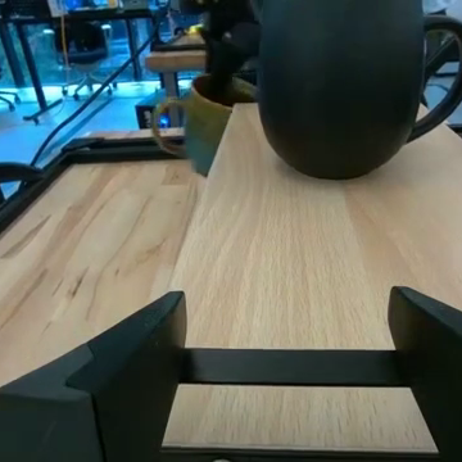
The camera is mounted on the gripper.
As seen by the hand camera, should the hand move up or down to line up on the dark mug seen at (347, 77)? Up.
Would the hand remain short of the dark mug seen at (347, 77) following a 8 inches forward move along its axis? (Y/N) N.
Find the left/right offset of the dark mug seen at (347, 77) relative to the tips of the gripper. Right 1.8 inches.
